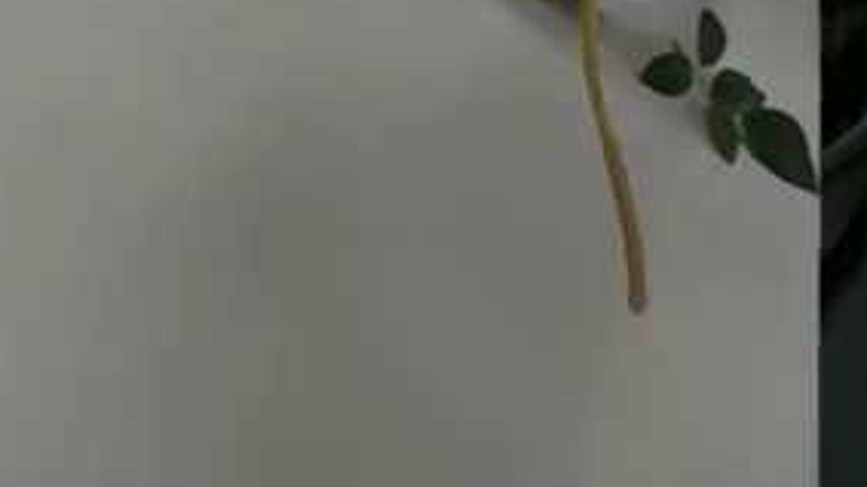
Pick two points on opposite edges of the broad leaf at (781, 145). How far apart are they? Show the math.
Real size: about 6.8 cm
Opposite edges: (748, 112), (817, 181)
Size in pixels = sqrt((817 - 748)^2 + (181 - 112)^2) = 98 px
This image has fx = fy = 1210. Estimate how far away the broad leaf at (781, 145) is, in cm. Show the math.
Distance = focal length * real size / size in pixels = 1210 * 6.8 / 98 = 84.0 cm
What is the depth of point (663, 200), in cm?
71.2
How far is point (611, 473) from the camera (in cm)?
54.7
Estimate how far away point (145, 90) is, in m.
0.541
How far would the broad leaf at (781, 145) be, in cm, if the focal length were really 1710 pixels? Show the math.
Distance = focal length * real size / size in pixels = 1710 * 6.8 / 98 = 118.7 cm
